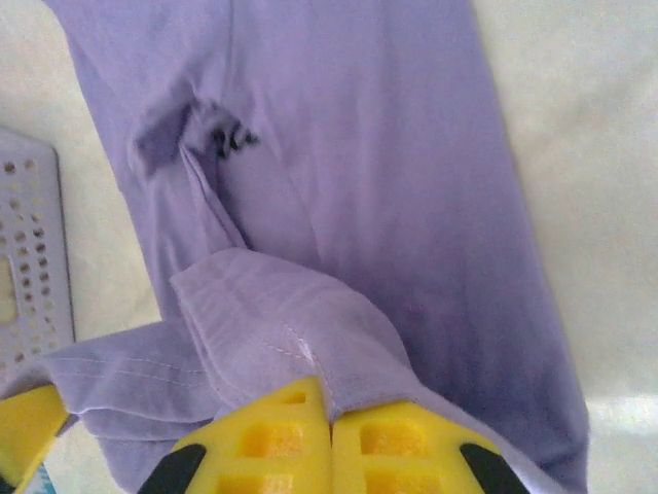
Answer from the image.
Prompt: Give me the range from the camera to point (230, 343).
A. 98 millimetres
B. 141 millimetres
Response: B.

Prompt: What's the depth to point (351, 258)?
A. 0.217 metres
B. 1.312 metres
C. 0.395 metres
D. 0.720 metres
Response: A.

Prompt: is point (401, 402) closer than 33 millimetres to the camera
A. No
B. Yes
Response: A.

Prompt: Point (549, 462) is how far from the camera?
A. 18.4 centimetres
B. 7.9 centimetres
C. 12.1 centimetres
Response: A.

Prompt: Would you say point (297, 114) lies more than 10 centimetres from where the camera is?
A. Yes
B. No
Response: A.

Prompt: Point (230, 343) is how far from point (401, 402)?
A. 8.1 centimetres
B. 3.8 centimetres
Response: A.

